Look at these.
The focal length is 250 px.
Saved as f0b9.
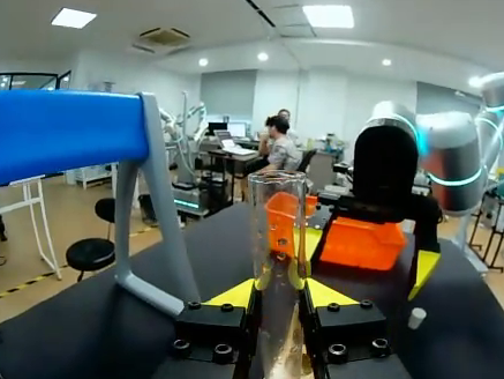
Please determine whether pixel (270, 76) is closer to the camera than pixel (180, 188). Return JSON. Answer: {"estimate": false}
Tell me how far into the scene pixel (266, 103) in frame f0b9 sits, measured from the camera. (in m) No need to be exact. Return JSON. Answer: {"estimate_m": 5.5}
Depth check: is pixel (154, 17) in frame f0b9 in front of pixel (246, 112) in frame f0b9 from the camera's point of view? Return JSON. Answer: {"estimate": true}
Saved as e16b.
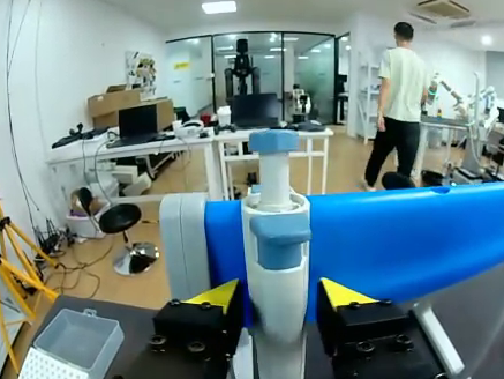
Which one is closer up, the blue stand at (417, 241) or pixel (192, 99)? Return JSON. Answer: {"estimate": "blue stand at (417, 241)"}
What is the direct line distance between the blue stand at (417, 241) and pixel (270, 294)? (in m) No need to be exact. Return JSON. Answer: {"estimate_m": 0.1}
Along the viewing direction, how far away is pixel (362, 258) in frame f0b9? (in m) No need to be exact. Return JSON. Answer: {"estimate_m": 0.4}
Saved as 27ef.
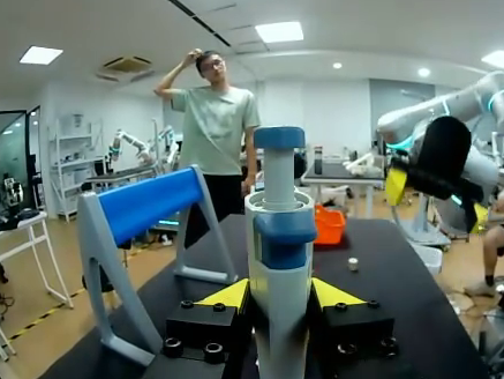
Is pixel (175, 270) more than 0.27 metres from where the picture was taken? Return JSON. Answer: {"estimate": true}
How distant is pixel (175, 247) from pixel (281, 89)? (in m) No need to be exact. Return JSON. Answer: {"estimate_m": 4.3}
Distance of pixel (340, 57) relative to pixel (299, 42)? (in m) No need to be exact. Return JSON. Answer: {"estimate_m": 0.9}
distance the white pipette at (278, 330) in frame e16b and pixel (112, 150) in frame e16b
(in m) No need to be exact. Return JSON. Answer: {"estimate_m": 1.8}
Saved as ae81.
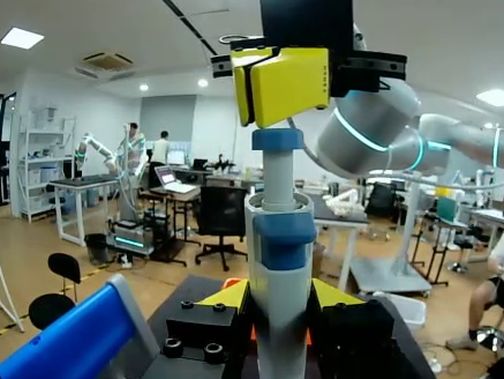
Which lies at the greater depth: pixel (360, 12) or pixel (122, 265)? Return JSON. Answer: {"estimate": "pixel (122, 265)"}
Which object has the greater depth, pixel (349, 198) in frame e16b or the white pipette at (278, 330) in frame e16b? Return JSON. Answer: {"estimate": "pixel (349, 198) in frame e16b"}
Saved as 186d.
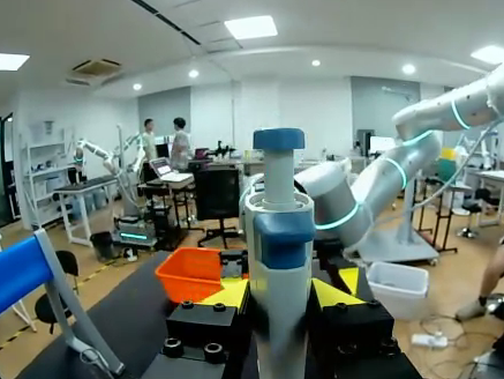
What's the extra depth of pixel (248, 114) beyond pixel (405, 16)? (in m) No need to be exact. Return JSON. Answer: {"estimate_m": 3.3}
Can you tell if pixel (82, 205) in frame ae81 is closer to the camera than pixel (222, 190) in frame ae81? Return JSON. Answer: {"estimate": false}
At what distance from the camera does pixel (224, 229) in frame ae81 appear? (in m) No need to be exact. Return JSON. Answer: {"estimate_m": 2.4}
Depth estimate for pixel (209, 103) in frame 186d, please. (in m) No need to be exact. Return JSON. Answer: {"estimate_m": 5.4}
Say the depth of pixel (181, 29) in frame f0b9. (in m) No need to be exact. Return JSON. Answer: {"estimate_m": 3.2}
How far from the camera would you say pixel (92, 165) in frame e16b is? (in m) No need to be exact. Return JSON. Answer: {"estimate_m": 2.4}
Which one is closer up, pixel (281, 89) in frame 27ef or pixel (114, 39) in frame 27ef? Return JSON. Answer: {"estimate": "pixel (114, 39) in frame 27ef"}
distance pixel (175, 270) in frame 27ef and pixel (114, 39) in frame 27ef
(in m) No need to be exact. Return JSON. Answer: {"estimate_m": 3.4}
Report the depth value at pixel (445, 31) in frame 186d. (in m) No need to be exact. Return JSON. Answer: {"estimate_m": 1.9}
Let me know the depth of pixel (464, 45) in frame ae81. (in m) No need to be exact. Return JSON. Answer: {"estimate_m": 1.5}
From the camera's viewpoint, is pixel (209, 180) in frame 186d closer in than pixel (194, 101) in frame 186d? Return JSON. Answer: {"estimate": true}
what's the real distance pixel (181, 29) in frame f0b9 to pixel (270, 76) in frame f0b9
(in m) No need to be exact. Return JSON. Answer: {"estimate_m": 2.7}
